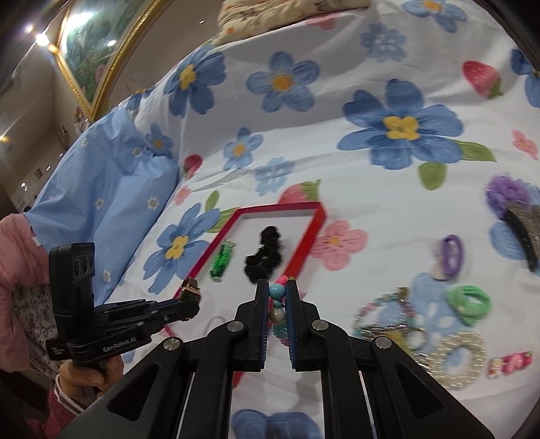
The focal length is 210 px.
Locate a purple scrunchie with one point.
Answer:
(507, 192)

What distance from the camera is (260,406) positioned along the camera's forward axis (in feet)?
0.53

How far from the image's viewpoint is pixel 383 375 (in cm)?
4.5

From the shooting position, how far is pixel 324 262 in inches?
10.45

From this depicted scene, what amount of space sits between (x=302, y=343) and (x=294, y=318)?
0.044ft

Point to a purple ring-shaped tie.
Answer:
[452,253]

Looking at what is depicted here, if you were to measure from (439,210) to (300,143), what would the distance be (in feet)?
1.13

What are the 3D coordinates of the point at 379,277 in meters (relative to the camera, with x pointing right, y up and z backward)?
(0.119, -0.051, -0.209)

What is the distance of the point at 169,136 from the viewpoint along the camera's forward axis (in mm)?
645

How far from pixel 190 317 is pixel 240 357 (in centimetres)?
16.9

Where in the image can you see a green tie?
(468, 300)

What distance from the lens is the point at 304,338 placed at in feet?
0.23

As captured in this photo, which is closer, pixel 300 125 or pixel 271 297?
pixel 271 297

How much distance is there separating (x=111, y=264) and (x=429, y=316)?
80.6 centimetres

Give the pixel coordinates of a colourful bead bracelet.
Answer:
(277, 297)

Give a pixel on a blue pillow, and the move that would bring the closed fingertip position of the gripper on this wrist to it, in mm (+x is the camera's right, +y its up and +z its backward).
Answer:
[102,188], offset (-741, 223, -522)

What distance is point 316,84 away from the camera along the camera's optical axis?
0.39m

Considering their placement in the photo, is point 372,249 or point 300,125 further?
point 300,125

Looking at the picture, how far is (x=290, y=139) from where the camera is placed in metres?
0.48

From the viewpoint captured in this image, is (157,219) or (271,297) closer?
(271,297)

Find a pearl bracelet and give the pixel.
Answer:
(458, 357)

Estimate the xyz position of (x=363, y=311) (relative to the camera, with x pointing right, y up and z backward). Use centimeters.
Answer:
(9.5, -8.4, -19.5)

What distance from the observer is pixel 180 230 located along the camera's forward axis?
54.6 cm
